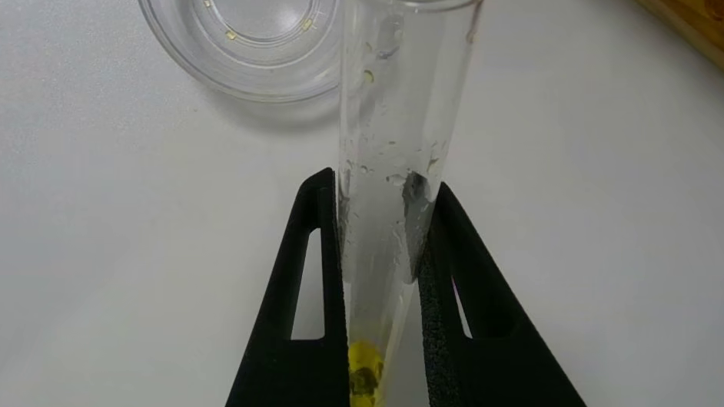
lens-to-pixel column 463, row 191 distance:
254 millimetres
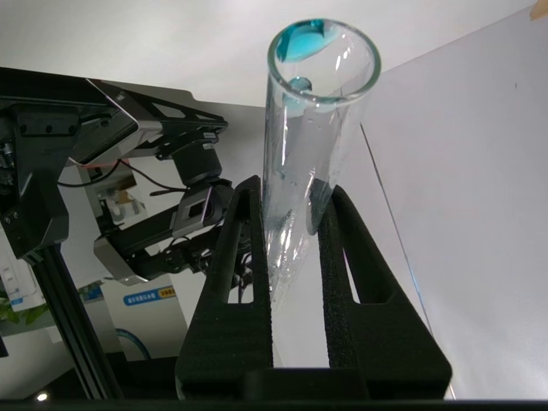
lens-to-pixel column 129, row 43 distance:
296 millimetres
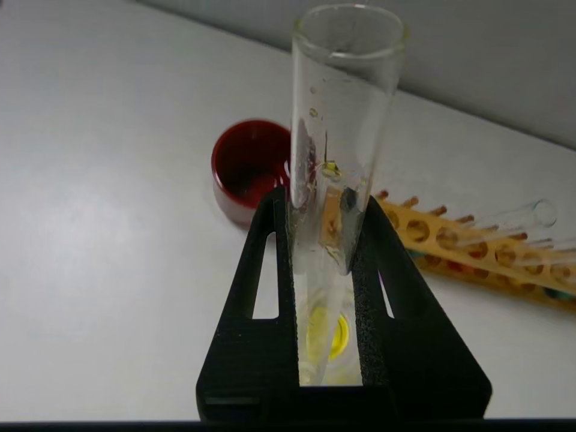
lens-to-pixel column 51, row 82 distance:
417 millimetres
